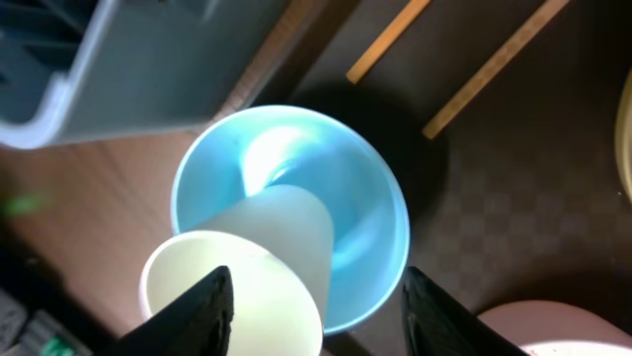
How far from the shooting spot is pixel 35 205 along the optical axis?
25.5cm

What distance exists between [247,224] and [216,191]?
0.064 metres

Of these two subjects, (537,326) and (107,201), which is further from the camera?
(107,201)

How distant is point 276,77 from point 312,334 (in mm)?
133

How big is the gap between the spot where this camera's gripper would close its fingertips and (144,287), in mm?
76

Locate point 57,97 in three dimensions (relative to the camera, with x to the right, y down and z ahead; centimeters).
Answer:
(-8.4, -2.6, 10.4)

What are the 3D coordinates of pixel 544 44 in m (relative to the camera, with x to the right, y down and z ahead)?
(0.111, -0.063, 0.152)

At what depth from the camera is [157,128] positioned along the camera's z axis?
0.162 metres

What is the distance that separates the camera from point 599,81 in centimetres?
15.1

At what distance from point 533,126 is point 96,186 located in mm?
286

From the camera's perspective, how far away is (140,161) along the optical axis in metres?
0.222

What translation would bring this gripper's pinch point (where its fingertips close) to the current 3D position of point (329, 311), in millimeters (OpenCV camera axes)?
(9, 41, 84)

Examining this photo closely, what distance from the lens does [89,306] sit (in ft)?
0.896

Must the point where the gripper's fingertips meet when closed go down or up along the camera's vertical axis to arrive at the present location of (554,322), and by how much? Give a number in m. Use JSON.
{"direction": "down", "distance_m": 0.039}

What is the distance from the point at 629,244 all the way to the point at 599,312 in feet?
0.141

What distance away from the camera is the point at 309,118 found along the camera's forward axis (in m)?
0.150

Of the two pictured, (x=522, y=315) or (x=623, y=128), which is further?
(x=522, y=315)

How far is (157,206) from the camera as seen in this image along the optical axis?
229 mm

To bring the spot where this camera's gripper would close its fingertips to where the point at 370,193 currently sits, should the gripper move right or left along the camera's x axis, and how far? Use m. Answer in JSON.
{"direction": "right", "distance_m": 0.033}

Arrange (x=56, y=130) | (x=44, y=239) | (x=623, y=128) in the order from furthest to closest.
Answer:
(x=44, y=239), (x=623, y=128), (x=56, y=130)

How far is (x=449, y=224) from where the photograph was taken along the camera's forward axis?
7.27 inches

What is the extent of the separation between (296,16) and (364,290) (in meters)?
0.151

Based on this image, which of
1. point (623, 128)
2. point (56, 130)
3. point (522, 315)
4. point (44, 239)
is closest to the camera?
point (56, 130)

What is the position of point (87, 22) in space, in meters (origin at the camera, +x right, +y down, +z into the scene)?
(-0.136, -0.093, 0.192)

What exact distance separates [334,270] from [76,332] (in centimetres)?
24.0

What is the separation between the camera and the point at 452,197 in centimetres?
18.0
